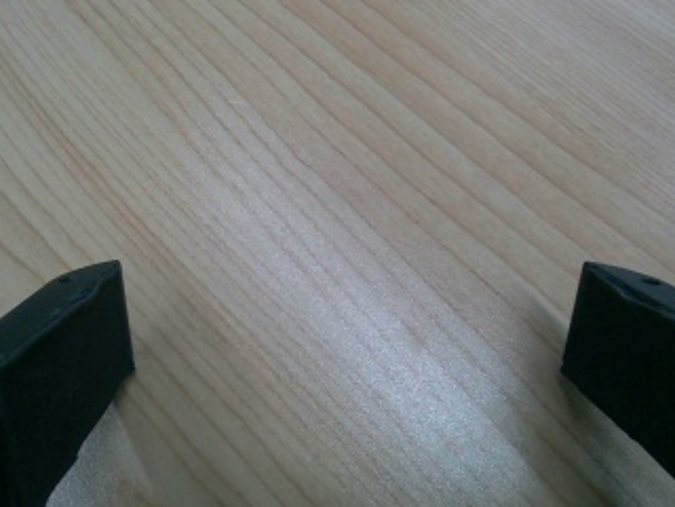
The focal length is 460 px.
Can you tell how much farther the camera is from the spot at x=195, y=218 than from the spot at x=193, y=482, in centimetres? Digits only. 2.5
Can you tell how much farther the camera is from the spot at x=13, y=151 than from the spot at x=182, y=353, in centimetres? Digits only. 2.0
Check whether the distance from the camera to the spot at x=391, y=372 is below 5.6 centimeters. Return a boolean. false
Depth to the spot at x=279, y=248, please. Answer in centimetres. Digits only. 10.9
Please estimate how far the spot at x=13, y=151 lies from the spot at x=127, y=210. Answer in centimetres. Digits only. 3.9
